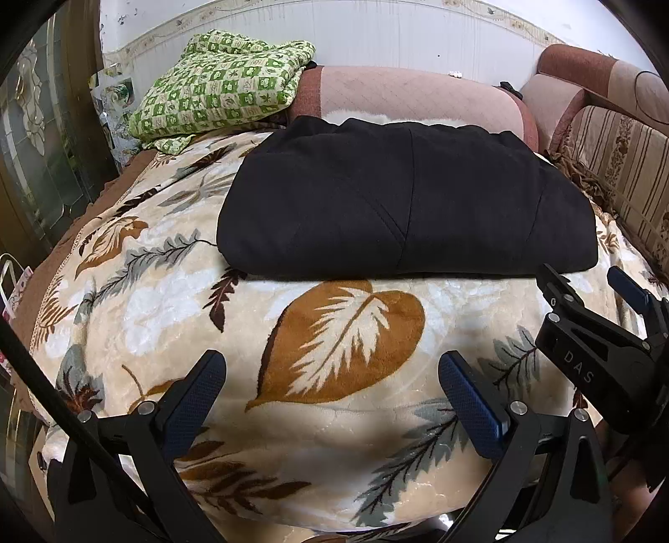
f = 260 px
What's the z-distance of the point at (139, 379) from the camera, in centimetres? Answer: Approximately 16.3 centimetres.
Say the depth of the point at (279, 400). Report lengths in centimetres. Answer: Approximately 16.6 centimetres.
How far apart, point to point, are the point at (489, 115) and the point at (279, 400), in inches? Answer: Approximately 33.2 inches.
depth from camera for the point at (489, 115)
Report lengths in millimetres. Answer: Approximately 540 millimetres.
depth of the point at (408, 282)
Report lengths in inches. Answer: Approximately 9.7 inches.
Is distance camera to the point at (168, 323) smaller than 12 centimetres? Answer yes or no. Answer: No.
